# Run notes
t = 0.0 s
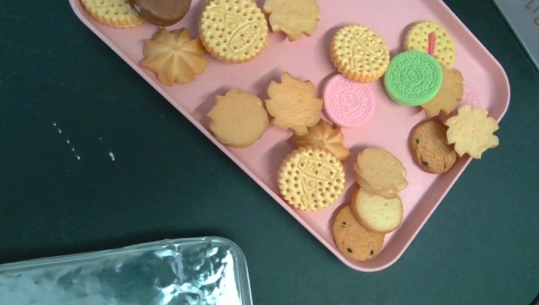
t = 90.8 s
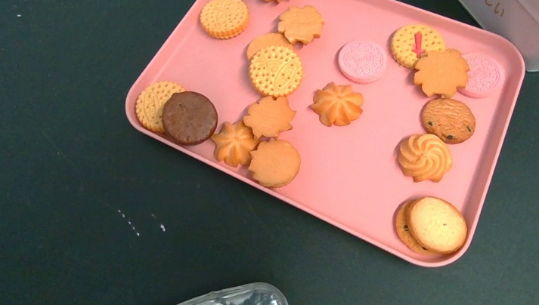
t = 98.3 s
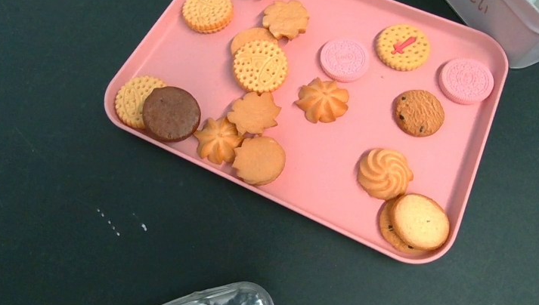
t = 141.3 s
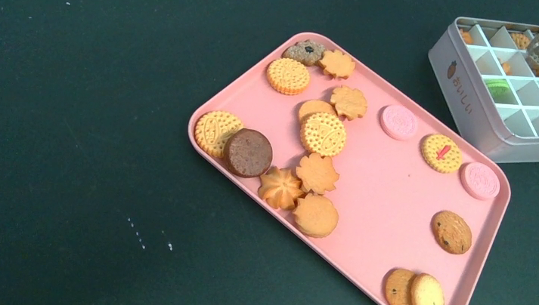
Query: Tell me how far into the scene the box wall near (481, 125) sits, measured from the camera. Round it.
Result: Around 35 centimeters
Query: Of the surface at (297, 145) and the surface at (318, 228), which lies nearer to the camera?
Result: The surface at (318, 228)
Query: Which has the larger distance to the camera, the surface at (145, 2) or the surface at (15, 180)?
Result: The surface at (145, 2)
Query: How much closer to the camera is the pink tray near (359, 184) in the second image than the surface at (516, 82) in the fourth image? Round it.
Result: 13 centimeters
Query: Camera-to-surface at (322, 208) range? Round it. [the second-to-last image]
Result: Around 25 centimeters
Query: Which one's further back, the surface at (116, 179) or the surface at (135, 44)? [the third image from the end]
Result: The surface at (135, 44)
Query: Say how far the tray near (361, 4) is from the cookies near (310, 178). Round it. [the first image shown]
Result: Around 16 centimeters
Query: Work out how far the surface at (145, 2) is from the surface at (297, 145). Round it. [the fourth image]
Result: Around 25 centimeters
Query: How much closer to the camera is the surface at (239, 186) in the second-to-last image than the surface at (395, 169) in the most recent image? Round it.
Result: 8 centimeters
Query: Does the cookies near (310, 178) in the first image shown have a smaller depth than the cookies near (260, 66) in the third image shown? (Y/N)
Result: Y
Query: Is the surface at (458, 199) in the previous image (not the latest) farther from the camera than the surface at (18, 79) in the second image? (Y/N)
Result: N
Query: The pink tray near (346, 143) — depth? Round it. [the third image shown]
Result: Around 27 centimeters
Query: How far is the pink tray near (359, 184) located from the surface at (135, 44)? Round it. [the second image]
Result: Around 26 centimeters
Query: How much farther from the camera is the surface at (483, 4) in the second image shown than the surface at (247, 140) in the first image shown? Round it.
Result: 7 centimeters
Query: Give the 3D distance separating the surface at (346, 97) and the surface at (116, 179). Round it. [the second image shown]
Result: Around 21 centimeters
